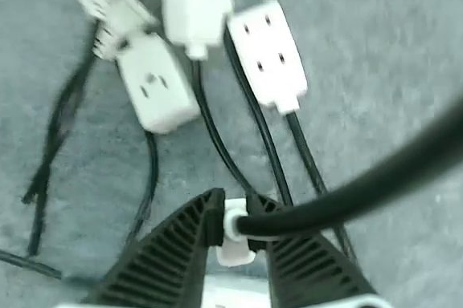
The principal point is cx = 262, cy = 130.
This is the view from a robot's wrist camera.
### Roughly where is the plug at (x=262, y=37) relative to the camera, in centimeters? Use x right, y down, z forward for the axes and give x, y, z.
(0.0, -4.9, 18.9)

